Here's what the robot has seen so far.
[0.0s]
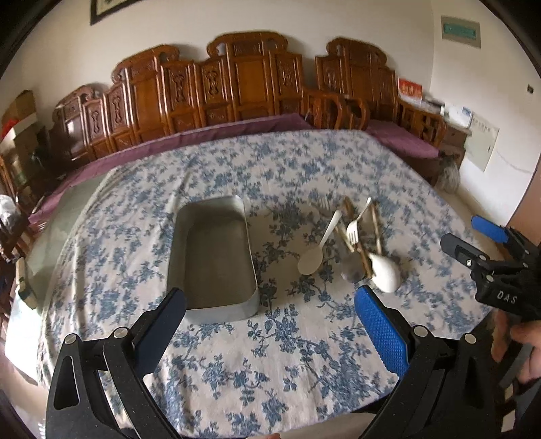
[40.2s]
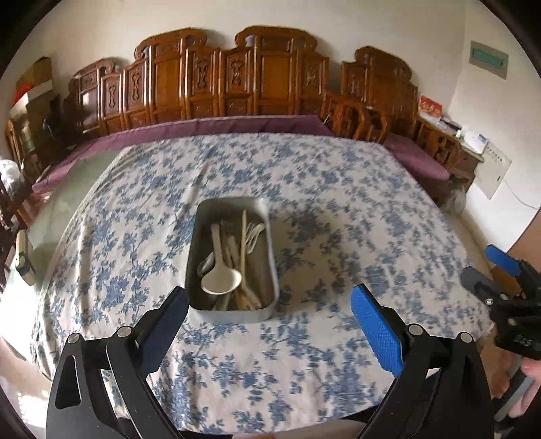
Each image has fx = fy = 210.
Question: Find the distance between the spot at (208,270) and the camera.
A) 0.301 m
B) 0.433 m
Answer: A

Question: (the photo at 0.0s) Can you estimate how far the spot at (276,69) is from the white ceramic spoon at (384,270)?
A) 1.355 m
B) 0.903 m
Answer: A

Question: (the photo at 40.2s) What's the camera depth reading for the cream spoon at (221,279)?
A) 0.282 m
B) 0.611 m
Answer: A

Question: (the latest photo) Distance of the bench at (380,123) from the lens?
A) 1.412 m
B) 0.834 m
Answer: B

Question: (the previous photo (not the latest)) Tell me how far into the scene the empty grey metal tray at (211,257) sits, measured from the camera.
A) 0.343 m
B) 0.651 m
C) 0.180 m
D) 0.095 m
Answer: A

